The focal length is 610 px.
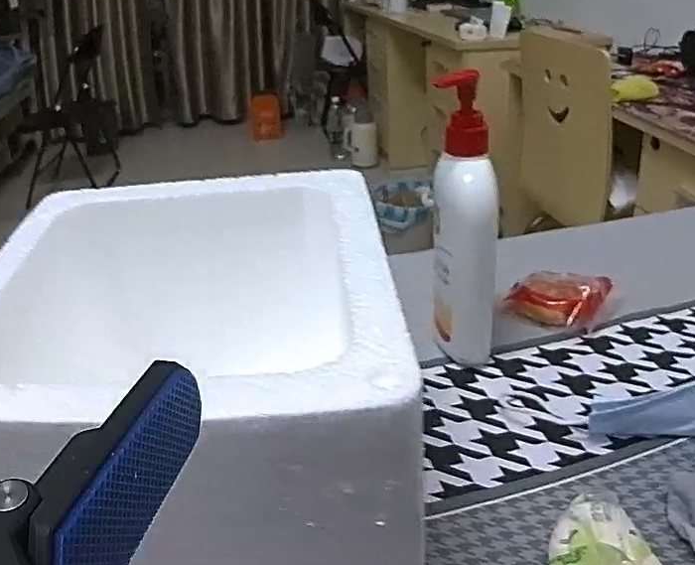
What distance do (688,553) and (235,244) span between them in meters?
0.282

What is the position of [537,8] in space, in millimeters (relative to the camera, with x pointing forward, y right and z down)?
(2226, 759, -1111)

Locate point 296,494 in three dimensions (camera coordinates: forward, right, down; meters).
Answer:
(0.176, -0.017, 0.064)

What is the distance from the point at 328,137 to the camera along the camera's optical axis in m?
3.162

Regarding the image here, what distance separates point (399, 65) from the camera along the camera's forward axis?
250.3 cm

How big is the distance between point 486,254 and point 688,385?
0.149 metres

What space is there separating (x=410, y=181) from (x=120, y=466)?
6.354ft

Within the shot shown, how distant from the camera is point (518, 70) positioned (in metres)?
1.365

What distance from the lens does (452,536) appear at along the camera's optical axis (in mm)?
298

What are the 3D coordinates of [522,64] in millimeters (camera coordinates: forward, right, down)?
(1303, 399, -501)

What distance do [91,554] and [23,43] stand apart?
148.19 inches

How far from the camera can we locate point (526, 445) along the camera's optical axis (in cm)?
34.8

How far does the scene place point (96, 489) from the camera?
8.0 centimetres

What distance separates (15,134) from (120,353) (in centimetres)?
331.1

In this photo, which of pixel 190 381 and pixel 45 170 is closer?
pixel 190 381

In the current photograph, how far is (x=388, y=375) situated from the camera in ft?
0.557

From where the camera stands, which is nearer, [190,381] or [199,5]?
[190,381]

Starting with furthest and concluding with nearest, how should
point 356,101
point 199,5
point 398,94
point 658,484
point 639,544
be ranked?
point 199,5
point 356,101
point 398,94
point 658,484
point 639,544

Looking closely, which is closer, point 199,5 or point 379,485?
point 379,485

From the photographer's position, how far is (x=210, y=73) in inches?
138.70

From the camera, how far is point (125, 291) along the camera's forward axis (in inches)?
12.16

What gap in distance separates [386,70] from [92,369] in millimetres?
2518

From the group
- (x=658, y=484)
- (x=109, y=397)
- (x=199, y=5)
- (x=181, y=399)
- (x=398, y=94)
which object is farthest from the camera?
(x=199, y=5)
